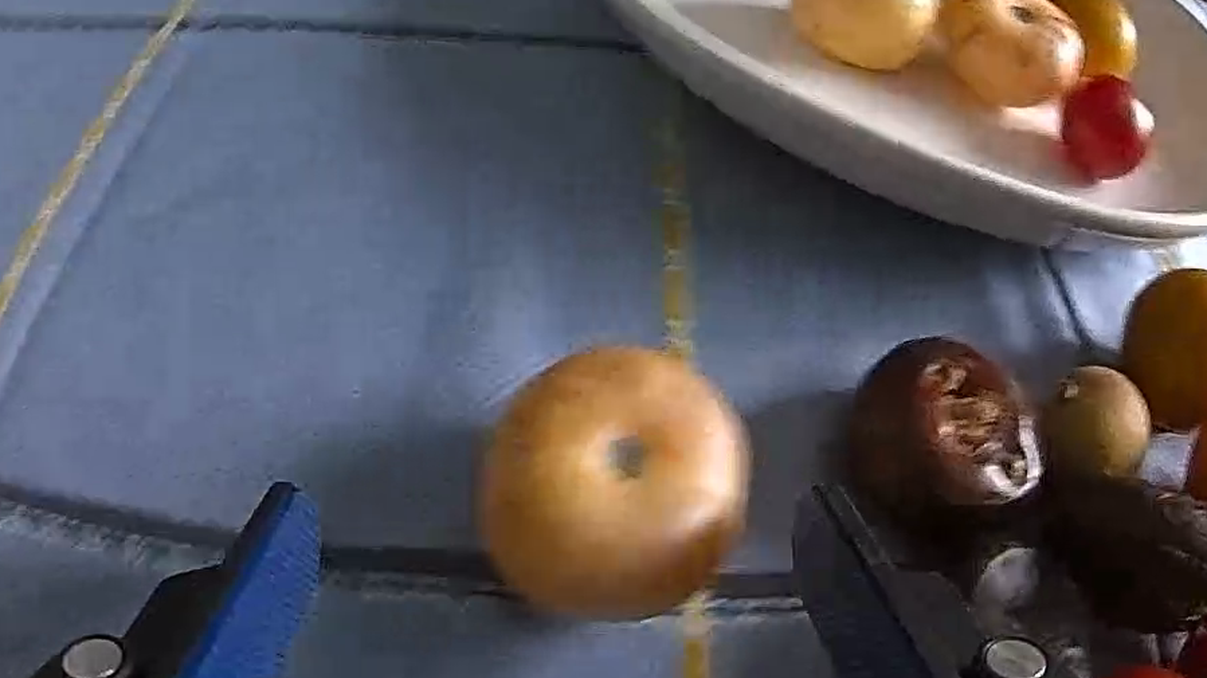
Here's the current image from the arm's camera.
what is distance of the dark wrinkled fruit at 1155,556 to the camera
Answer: Somewhere near 10.7 centimetres.
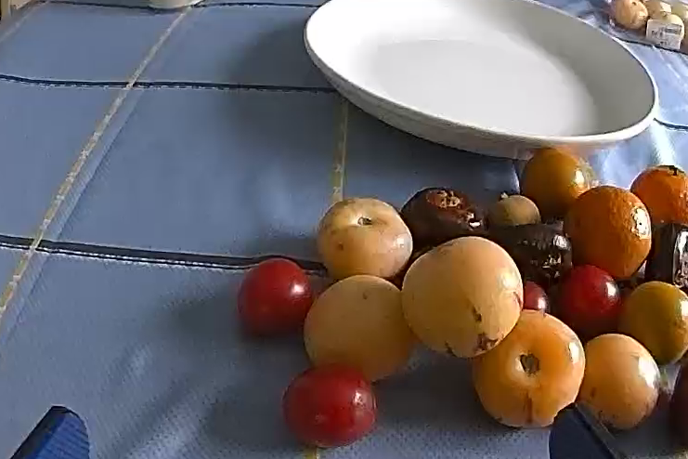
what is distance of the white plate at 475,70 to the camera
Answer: Somewhere near 40.7 centimetres.
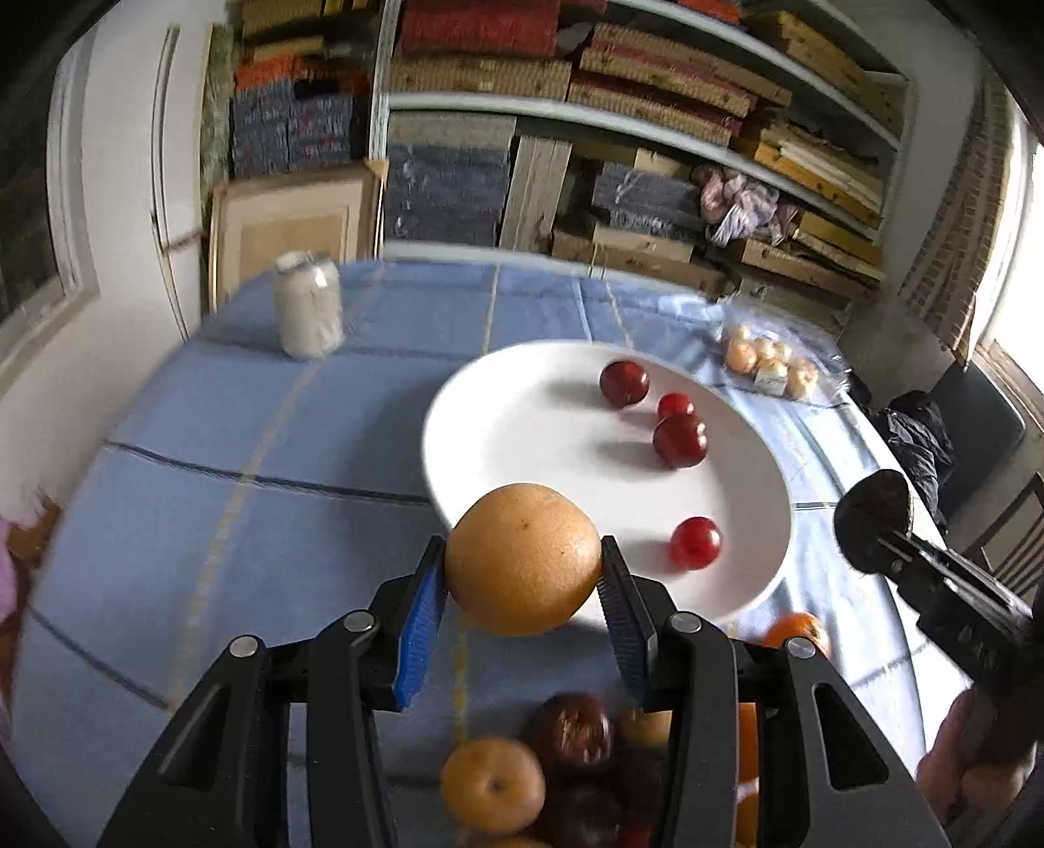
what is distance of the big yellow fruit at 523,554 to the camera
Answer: Somewhere near 9.8 centimetres.
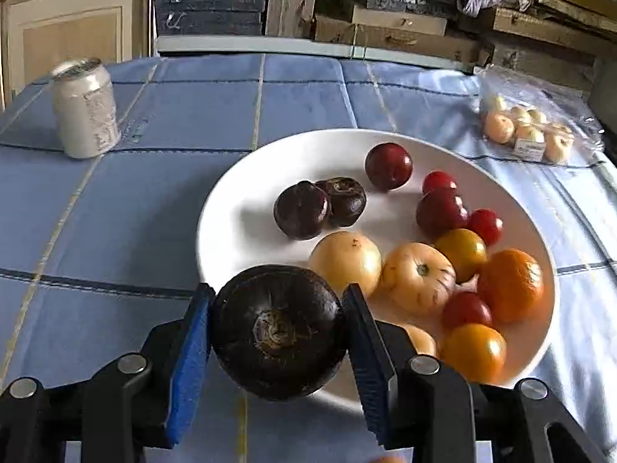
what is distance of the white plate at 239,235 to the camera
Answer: Somewhere near 25.9 centimetres.
